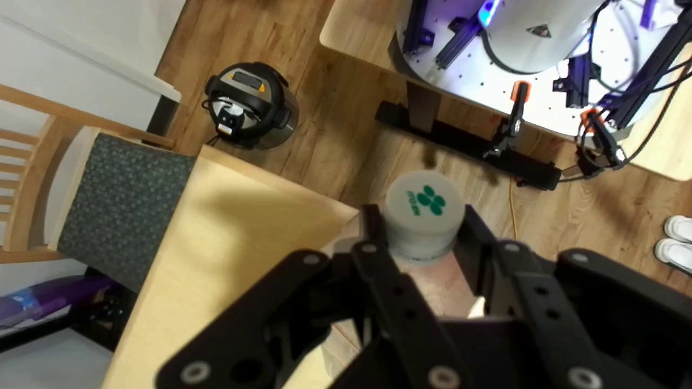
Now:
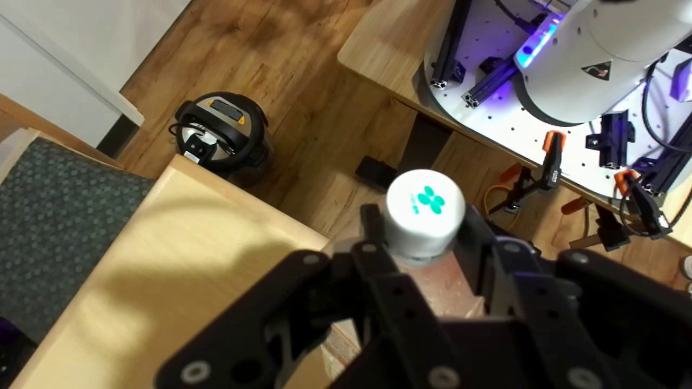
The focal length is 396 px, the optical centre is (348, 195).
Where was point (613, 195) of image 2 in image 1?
[577, 133]
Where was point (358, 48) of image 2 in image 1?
[336, 29]
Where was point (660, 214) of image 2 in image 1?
[618, 148]
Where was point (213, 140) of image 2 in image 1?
[240, 111]
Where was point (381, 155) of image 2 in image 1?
[398, 97]
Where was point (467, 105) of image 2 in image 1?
[438, 67]
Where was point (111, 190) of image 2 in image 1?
[164, 171]
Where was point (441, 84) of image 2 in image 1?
[412, 52]
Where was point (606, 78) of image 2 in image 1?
[549, 36]
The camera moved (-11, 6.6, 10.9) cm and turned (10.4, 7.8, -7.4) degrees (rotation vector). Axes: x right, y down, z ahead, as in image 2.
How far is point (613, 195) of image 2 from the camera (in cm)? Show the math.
In image 1: (577, 133)
Lens distortion: small
Without the rotation = (577, 133) rotated by (-10.4, -7.8, 7.4) degrees = (510, 231)
Disparity in x = 510 - 613 = -103 px
Pixels from centre = 510 - 348 = 162 px
Depth = (focal length * move right - pixels from centre * move ahead) / disparity = (396 * (-11) - 162 * 10.9) / (-103) = (-4356 - 1765.8) / (-103) = -6121.8 / (-103) = 59.4 cm
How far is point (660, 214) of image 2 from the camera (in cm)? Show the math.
In image 1: (618, 148)
Lens distortion: small
Without the rotation = (618, 148) rotated by (-10.4, -7.8, 7.4) degrees = (545, 250)
Disparity in x = 545 - 660 = -115 px
Pixels from centre = 545 - 348 = 197 px
Depth = (focal length * move right - pixels from centre * move ahead) / disparity = (396 * (-11) - 197 * 10.9) / (-115) = (-4356 - 2147.3) / (-115) = -6503.3 / (-115) = 56.6 cm
